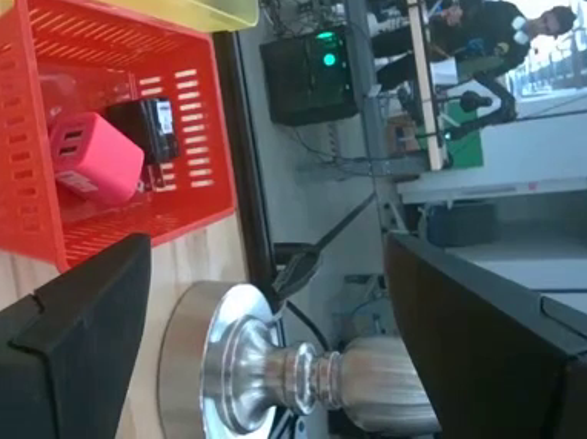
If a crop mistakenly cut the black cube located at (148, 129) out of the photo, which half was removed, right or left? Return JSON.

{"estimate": "left"}

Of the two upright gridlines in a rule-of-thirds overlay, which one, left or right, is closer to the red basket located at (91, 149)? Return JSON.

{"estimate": "left"}

